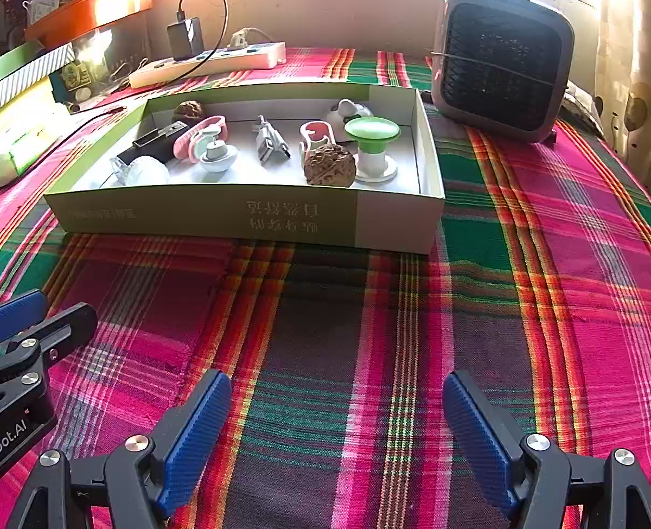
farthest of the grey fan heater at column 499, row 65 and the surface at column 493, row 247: The grey fan heater at column 499, row 65
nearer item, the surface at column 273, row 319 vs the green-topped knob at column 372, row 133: The surface at column 273, row 319
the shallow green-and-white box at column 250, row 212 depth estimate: 15.3 cm
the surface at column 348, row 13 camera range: 47.3 cm
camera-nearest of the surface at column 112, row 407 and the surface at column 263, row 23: The surface at column 112, row 407
